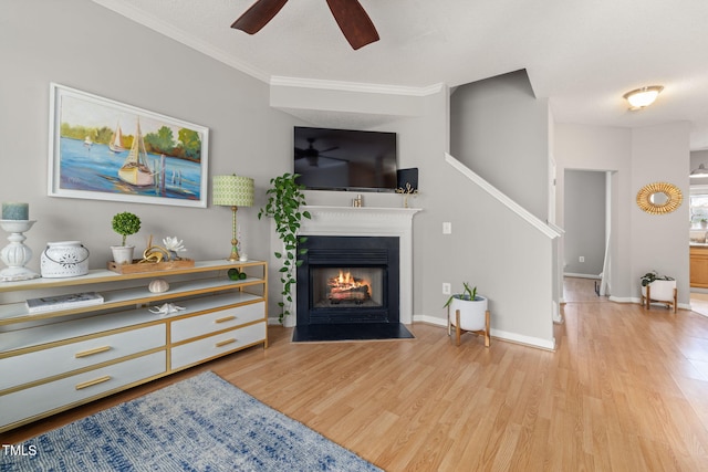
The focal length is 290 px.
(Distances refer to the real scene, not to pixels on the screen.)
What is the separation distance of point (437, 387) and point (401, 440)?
1.87 ft

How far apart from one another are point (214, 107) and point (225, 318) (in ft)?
5.99

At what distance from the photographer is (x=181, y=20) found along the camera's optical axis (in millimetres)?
2158

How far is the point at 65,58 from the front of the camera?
71.1 inches

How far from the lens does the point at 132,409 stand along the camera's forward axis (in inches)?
63.4

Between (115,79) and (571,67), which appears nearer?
(115,79)

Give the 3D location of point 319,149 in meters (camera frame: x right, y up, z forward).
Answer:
(-0.38, 0.94, 3.14)

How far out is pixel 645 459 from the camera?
4.25 ft

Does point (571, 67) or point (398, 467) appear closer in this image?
point (398, 467)

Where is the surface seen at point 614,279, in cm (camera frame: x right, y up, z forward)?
(379, -63, 419)

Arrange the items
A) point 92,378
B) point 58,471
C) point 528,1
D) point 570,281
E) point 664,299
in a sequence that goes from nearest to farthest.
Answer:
1. point 58,471
2. point 92,378
3. point 528,1
4. point 664,299
5. point 570,281

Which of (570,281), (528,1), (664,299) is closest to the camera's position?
(528,1)

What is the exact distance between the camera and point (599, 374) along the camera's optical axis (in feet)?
6.77

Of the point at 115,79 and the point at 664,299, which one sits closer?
the point at 115,79

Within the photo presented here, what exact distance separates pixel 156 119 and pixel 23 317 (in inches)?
59.5

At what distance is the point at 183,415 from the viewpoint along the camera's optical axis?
158 cm

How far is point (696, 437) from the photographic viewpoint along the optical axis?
1.44 metres

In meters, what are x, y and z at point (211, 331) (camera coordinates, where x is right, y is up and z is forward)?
(-1.04, -0.70, 2.11)

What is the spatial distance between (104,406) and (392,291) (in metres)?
2.40

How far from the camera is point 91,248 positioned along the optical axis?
6.31 feet

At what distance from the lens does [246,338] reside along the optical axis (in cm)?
231

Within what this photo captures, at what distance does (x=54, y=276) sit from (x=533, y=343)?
11.3 feet

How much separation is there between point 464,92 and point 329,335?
3.28m
